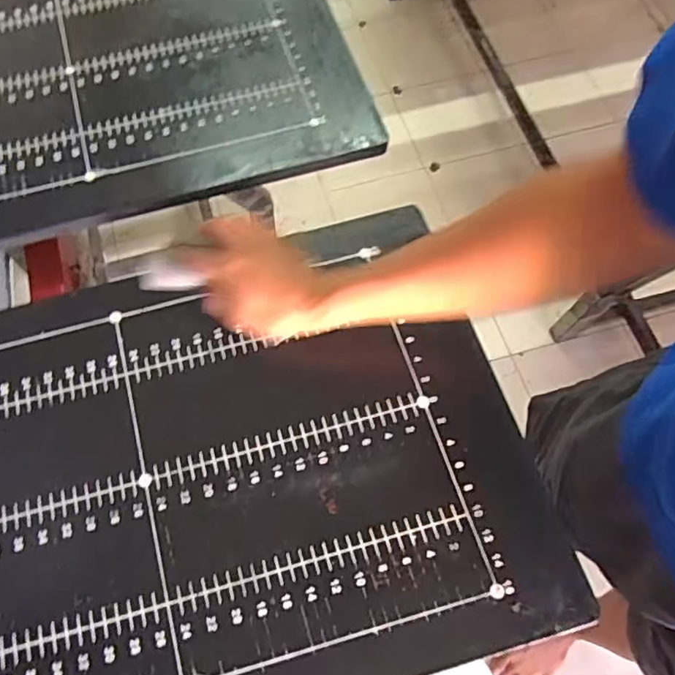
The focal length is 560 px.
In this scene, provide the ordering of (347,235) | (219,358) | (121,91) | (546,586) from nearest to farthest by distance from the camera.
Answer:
1. (546,586)
2. (219,358)
3. (347,235)
4. (121,91)

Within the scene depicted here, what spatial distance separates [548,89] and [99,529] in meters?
2.004

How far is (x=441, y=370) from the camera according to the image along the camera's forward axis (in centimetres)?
60.1

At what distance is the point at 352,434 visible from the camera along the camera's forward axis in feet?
1.591

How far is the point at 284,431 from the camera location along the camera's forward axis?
483mm

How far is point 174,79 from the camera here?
0.645 m

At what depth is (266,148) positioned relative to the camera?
60.5 centimetres

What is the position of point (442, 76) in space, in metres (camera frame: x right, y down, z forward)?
(0.348, -0.881, 1.963)

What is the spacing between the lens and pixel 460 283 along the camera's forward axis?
444 mm

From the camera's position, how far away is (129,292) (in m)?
0.522

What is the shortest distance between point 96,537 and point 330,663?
210 mm

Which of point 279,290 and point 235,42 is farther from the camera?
point 235,42

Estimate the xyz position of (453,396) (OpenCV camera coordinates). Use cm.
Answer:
(11.9, 6.3, 59.5)

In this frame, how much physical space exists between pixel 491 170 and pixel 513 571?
1522mm

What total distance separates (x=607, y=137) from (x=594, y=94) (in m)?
0.199

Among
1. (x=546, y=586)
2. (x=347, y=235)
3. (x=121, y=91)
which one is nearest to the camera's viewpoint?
(x=546, y=586)

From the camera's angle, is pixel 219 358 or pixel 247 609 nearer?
pixel 247 609

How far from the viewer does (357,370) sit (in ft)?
1.681

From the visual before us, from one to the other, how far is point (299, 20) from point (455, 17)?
1657 millimetres

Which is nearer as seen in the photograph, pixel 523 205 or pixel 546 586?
pixel 523 205

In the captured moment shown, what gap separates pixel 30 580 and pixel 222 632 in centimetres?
16.1

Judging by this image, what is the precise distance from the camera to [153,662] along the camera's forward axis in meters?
0.404

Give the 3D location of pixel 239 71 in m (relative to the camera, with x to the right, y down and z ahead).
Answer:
(-0.116, -0.310, 0.653)
